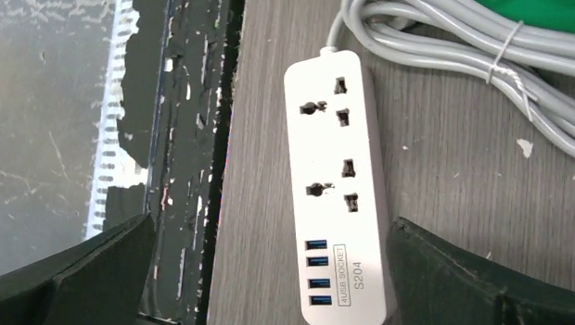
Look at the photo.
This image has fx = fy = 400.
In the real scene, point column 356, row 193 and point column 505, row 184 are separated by 8.1 cm, point to point.
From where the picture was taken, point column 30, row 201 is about 38.2 cm away.
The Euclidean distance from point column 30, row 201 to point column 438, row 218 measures 37.1 cm.
